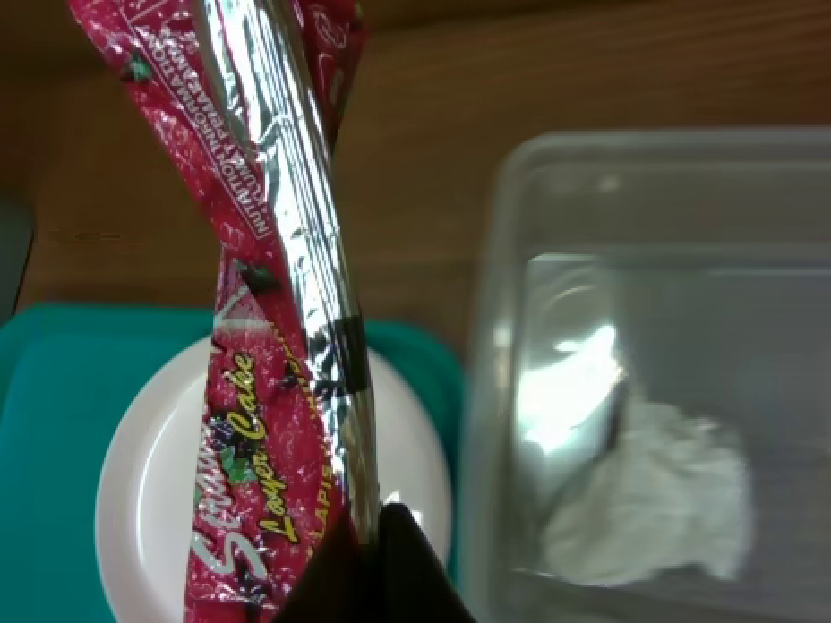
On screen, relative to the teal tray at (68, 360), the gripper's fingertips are lower.
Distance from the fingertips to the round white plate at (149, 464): 24.6 cm.
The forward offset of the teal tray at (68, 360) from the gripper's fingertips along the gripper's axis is 23.1 cm.
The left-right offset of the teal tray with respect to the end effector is 18.3 cm to the left.
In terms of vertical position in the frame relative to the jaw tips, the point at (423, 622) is further down.
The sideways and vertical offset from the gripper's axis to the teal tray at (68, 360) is 18.3 cm to the left and 9.4 cm down.
